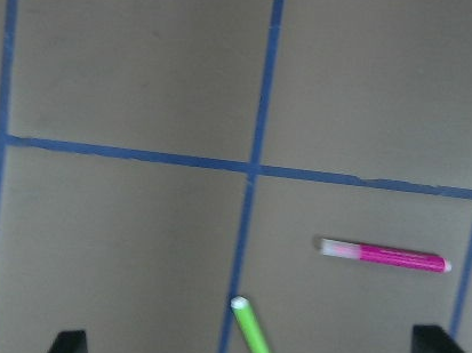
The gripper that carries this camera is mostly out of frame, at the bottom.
> lateral offset of the pink pen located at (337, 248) from the gripper fingers in millimetres? No need to be exact.
right: 117 millimetres
> how much further does the gripper need to advance to be level with the pink pen
[millimetres] No need to be exact.
361 millimetres
